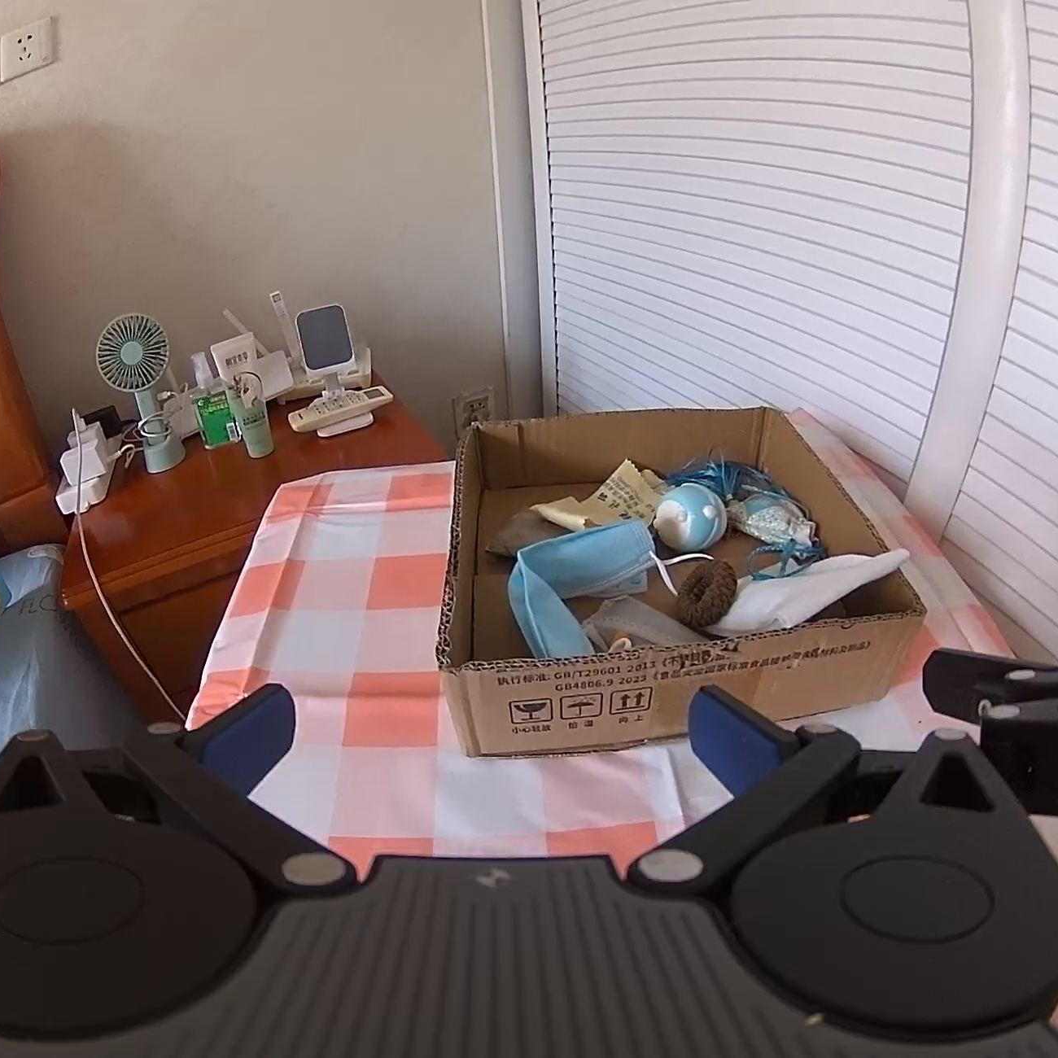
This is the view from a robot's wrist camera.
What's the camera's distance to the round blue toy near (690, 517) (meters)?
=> 0.377
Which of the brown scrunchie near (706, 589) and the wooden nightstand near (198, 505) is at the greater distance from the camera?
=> wooden nightstand
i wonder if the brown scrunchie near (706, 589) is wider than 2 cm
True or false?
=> True
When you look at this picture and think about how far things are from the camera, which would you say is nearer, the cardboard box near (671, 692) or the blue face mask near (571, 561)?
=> cardboard box
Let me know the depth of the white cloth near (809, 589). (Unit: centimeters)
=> 26.7
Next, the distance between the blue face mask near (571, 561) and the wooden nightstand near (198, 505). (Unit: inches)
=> 19.0
